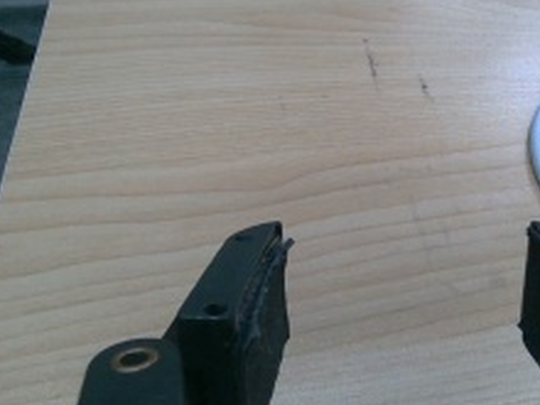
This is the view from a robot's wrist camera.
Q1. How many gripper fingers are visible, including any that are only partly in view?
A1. Two gripper fingers are visible.

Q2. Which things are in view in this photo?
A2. The photo shows a wood-grained surface, two black gripper fingers, part of a pale object at the right edge, and a dark area at the upper left.

Q3. Say which is nearer to the lens: the surface at [531, 136] or the wooden table at pixel [236, 96].
A3. surface at [531, 136]

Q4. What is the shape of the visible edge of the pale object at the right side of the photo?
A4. The visible edge of the pale object is curved.

Q5. Distance of the wooden table at pixel [236, 96] relative to the surface at [94, 47]? In centimetres, please. Leave out the unit.
A5. 7.6

